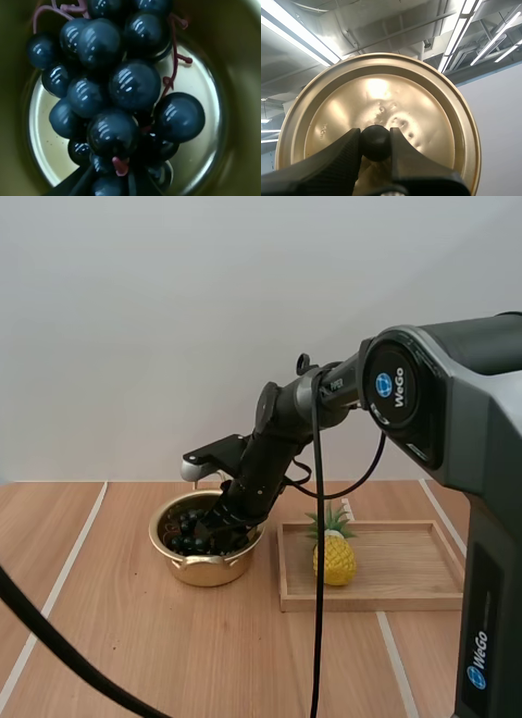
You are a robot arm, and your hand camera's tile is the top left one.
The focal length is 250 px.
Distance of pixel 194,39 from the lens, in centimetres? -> roughly 14.5 centimetres
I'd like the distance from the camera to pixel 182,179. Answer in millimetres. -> roughly 147 millimetres
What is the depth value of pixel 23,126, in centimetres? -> roughly 16.4 centimetres
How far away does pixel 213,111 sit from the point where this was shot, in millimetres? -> roughly 147 millimetres
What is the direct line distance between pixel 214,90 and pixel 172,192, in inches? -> roughly 2.6 inches
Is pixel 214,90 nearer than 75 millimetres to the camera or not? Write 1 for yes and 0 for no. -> 0
